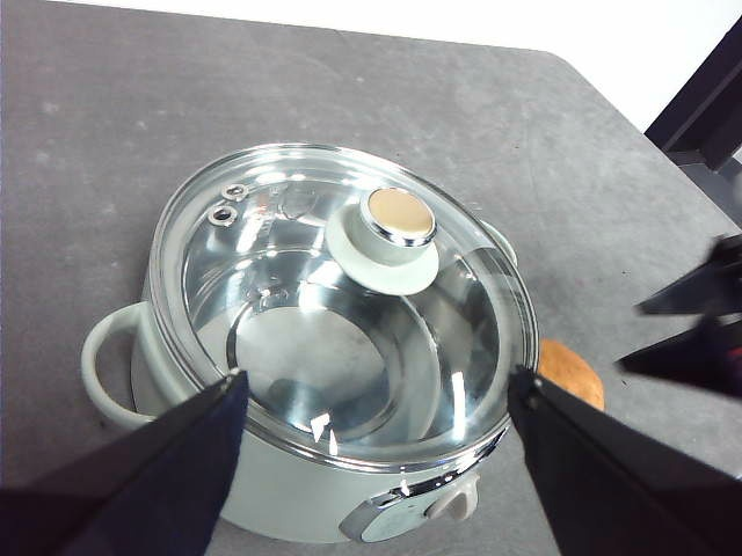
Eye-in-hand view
If I wanted my jaws lined up with the lid, how far would I slide sideways?
A: left by 26mm B: right by 26mm
Answer: A
Is the potato within a radius of 500mm around the gripper fingertips?
A: No B: Yes
Answer: B
Find the distance between the lid and the camera.
A: 448mm B: 266mm C: 158mm D: 94mm
Answer: A
